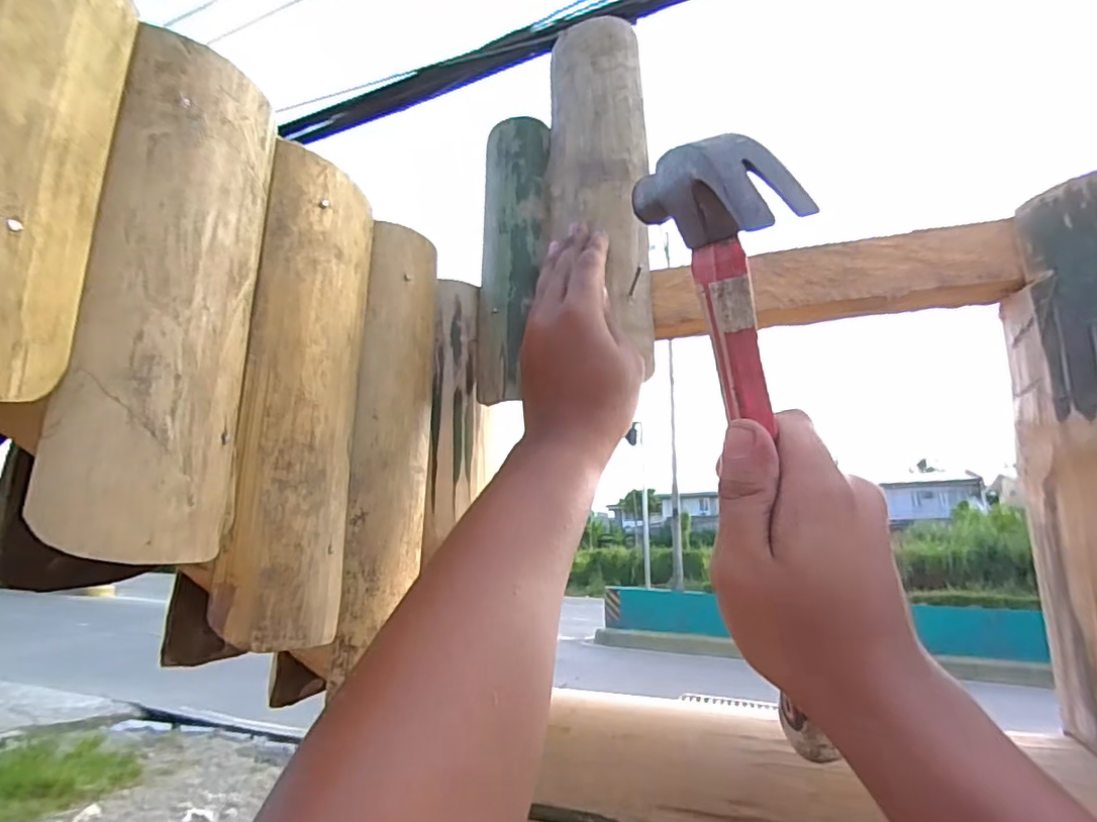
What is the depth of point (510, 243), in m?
0.411
